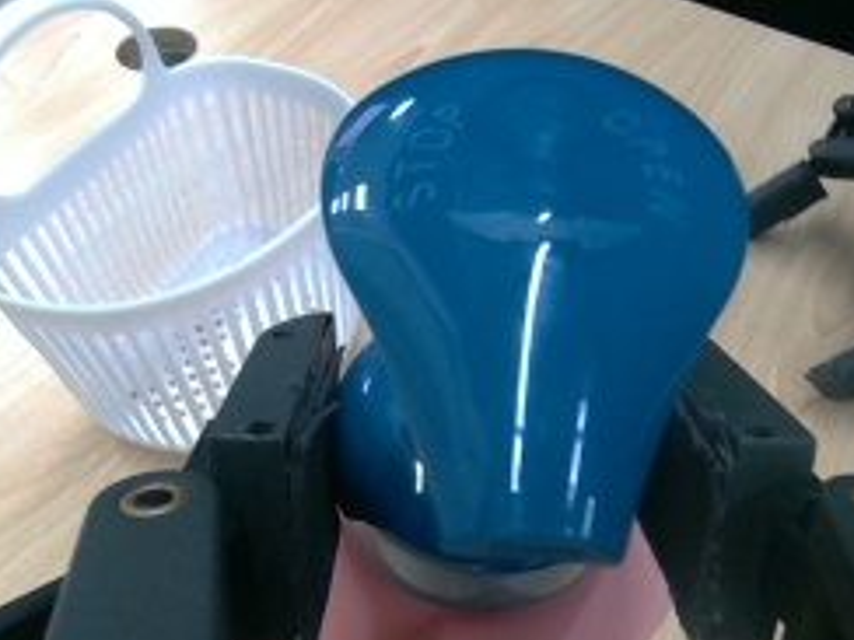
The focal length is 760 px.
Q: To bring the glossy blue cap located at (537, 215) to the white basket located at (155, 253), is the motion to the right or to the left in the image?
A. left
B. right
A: A. left
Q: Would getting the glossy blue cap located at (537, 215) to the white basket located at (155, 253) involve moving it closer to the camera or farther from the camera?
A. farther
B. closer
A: A. farther
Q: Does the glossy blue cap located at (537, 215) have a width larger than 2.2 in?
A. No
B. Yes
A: A. No
